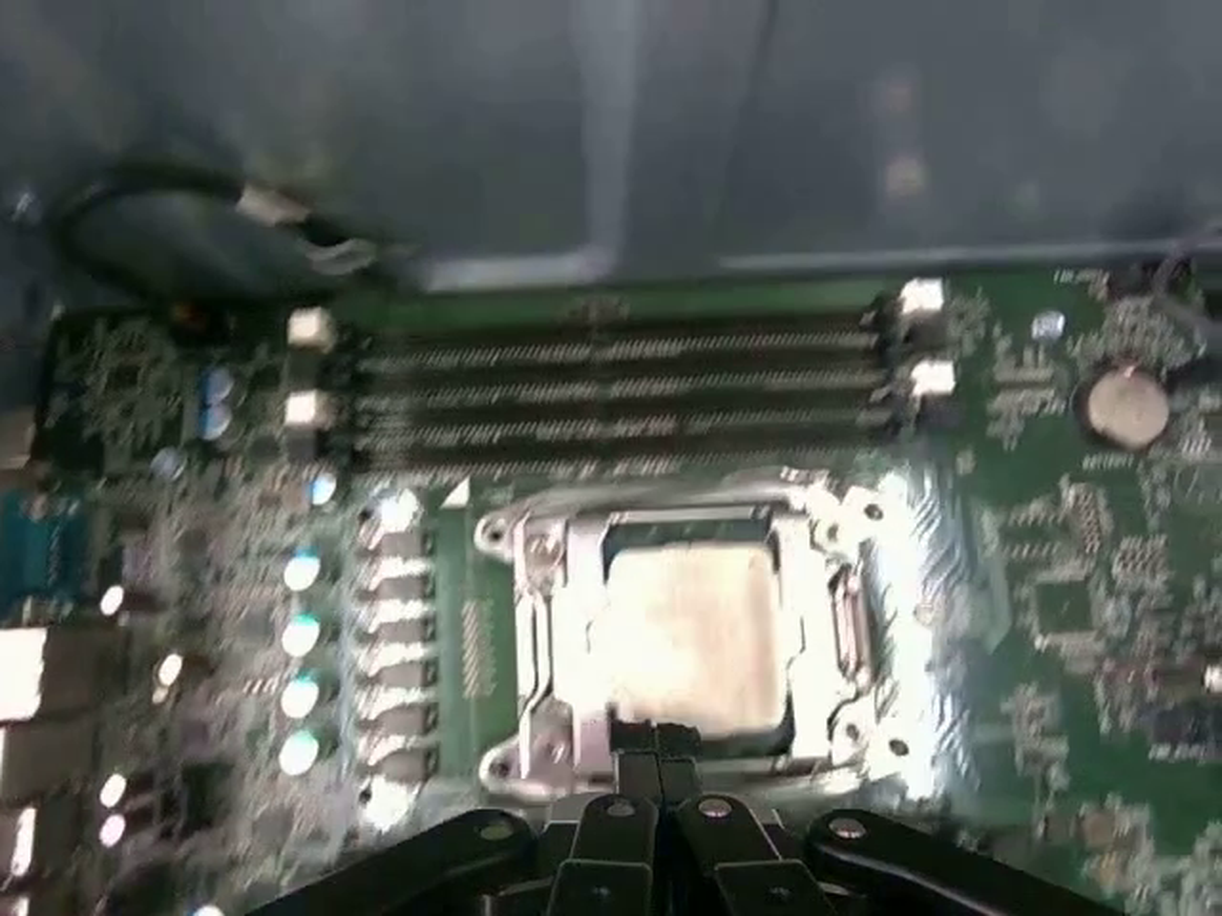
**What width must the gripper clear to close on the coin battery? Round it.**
0.02 meters

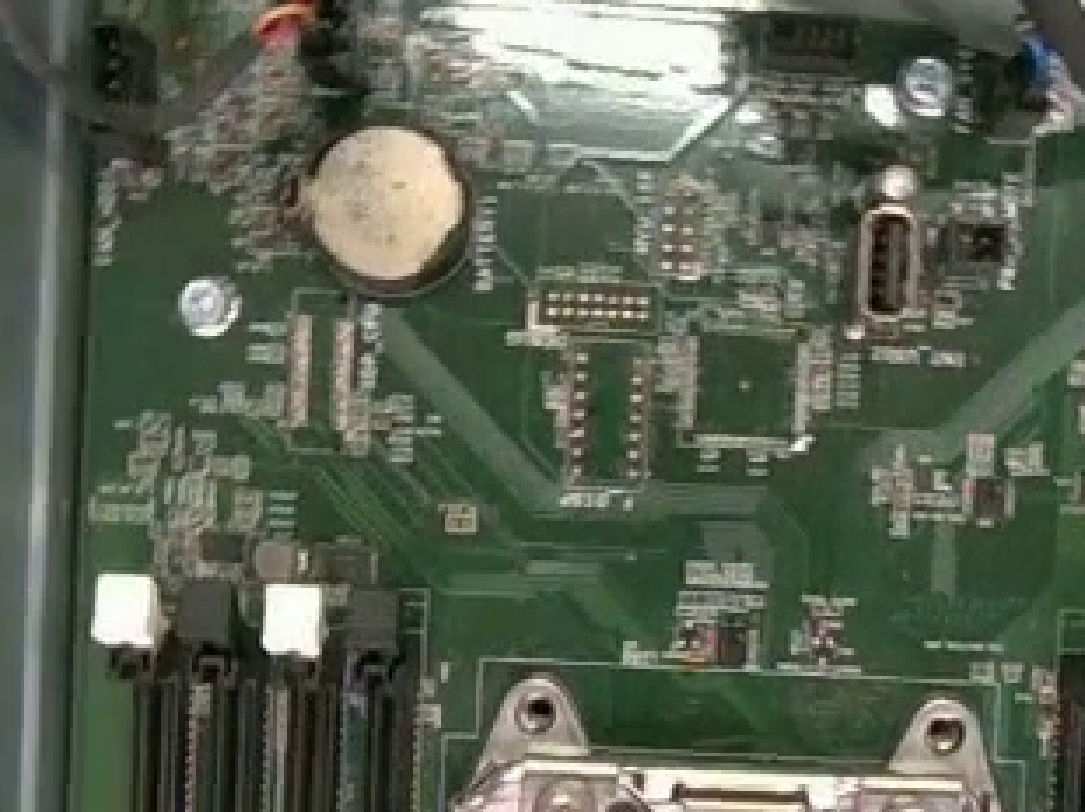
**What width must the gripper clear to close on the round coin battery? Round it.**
0.02 meters

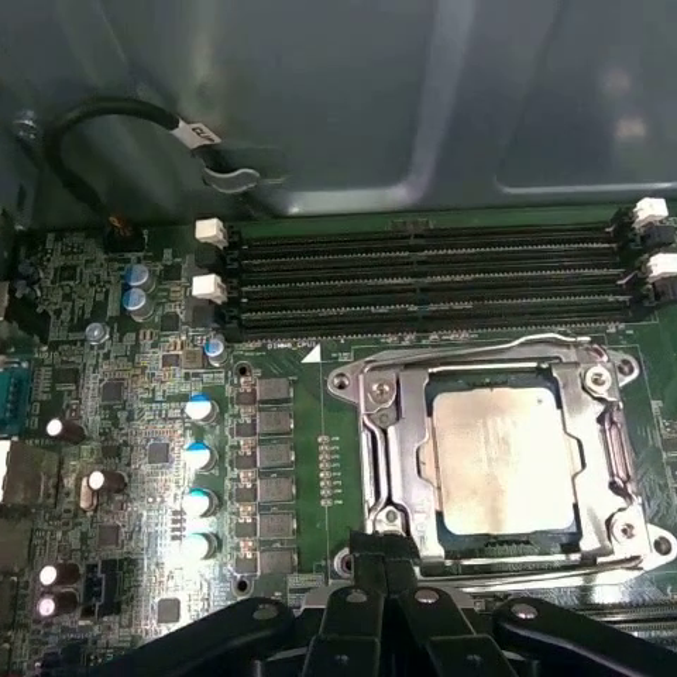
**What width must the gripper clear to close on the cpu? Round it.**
0.05 meters

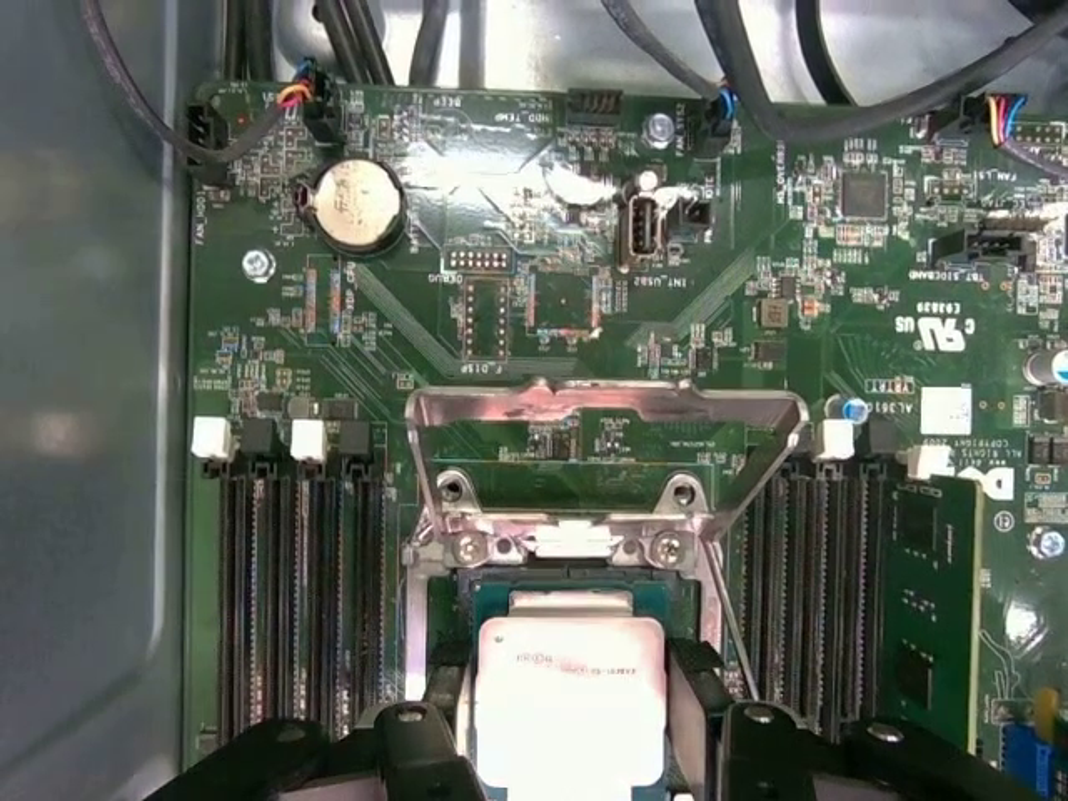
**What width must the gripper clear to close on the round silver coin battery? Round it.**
0.02 meters

